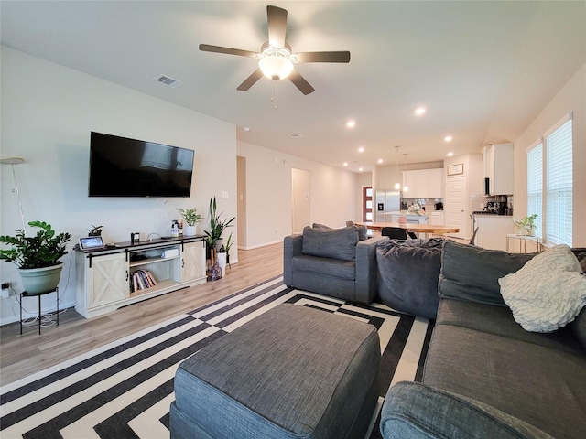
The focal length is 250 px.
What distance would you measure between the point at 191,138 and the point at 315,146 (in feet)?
10.9

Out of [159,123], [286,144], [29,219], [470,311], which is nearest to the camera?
[470,311]

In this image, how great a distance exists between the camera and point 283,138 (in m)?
5.59

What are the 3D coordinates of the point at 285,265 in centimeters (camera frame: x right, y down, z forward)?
(-11, 63, 341)

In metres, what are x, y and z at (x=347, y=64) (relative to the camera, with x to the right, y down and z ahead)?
(0.57, -1.63, 2.63)

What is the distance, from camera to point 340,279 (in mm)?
2941

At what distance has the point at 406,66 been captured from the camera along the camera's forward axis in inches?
105

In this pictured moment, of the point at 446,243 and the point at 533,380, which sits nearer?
the point at 533,380

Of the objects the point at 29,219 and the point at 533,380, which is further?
the point at 29,219

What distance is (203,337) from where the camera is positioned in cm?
215

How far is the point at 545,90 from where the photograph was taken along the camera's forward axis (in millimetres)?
3037

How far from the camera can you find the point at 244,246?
242 inches

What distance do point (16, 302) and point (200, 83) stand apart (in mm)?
3020

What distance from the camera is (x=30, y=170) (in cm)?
255

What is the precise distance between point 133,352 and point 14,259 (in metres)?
1.40

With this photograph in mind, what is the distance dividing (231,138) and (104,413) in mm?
4086

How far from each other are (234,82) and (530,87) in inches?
141

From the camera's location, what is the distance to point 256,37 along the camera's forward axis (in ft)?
7.39

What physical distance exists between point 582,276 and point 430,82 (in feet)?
8.65

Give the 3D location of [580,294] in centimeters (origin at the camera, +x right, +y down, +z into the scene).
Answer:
(141, 37, 123)

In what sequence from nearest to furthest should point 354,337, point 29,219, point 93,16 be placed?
1. point 354,337
2. point 93,16
3. point 29,219

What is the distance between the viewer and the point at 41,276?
226 cm

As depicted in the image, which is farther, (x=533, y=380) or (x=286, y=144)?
(x=286, y=144)
